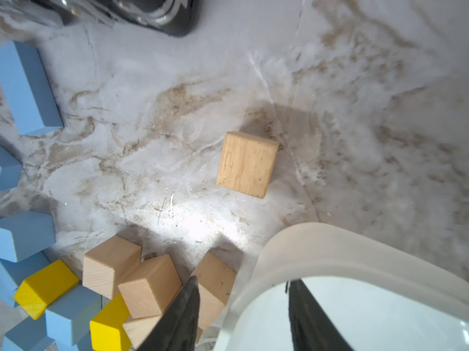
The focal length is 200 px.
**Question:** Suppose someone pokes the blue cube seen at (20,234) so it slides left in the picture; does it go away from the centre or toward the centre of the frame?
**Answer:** Away from the centre.

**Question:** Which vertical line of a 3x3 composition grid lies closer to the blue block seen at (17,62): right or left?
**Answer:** Left.

